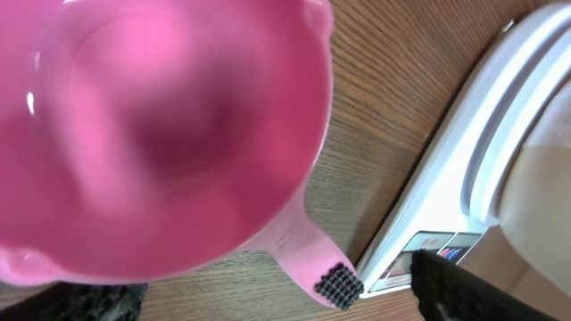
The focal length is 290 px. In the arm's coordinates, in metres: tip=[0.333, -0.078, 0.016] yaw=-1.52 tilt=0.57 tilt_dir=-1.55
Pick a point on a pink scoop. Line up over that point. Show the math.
Pink scoop: at (165, 94)
Spot straight below the gripper: (242, 213)
Gap right in the image: about -0.022 m
Gap up in the image: about 0.052 m
Image right, in the arm's axes = (cos(yaw), sin(yaw)) = (cos(-1.52), sin(-1.52)) = (0.051, -0.999)
Image up, in the arm's axes = (-sin(yaw), cos(yaw)) = (0.999, 0.051)
Move = gap right * image right + gap up * image up = -0.022 * (0.051, -0.999) + 0.052 * (0.999, 0.051) = (0.051, 0.025) m
New position = tip + move = (0.333, -0.078) + (0.051, 0.025) = (0.384, -0.053) m
Distance to move = sqrt(0.051^2 + 0.025^2) = 0.057 m
Lined up to begin with (within 0.02 m)? 0.057 >= 0.02, so no
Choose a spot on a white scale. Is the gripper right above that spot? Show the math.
White scale: at (441, 217)
Spot straight below the gripper: (242, 213)
Gap right in the image: about 0.125 m
Gap up in the image: about -0.040 m
Image right, in the arm's axes = (cos(yaw), sin(yaw)) = (cos(-1.52), sin(-1.52)) = (0.051, -0.999)
Image up, in the arm's axes = (-sin(yaw), cos(yaw)) = (0.999, 0.051)
Move = gap right * image right + gap up * image up = 0.125 * (0.051, -0.999) + (-0.040) * (0.999, 0.051) = (-0.034, -0.127) m
New position = tip + move = (0.333, -0.078) + (-0.034, -0.127) = (0.299, -0.205) m
Distance to move = sqrt((-0.034)^2 + (-0.127)^2) = 0.131 m
Lined up (within 0.02 m)? 0.131 >= 0.02, so no
